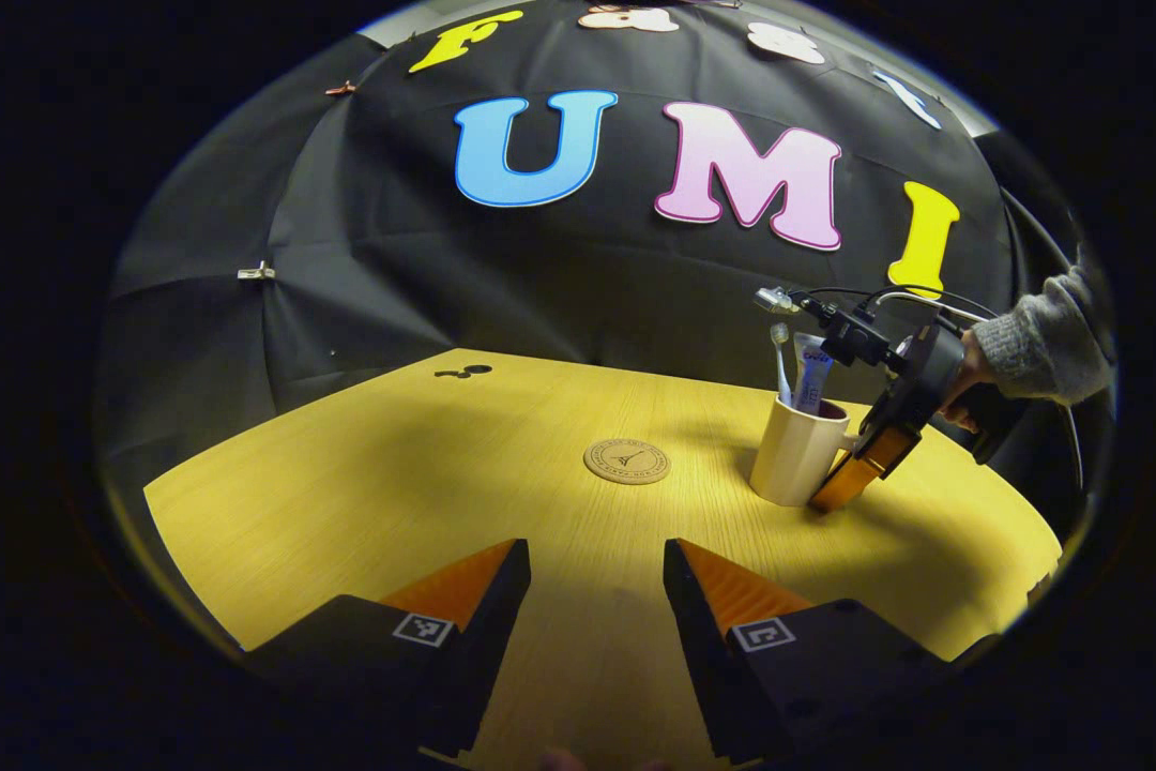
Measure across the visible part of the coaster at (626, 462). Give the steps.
Real size ≈ 9.2 cm
Edges: (585, 458), (669, 465)
Size in the image = √((669 - 585)² + (465 - 458)²) = 84 px
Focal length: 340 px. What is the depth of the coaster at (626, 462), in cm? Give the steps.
Distance from the camera = focal length × real size / size in the image = 340 × 9.2 / 84 = 37.2 cm
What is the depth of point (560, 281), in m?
0.625
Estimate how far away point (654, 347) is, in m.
0.664
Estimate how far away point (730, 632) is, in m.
0.068
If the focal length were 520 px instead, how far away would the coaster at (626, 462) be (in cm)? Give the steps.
Distance from the camera = focal length × real size / size in the image = 520 × 9.2 / 84 = 57.0 cm
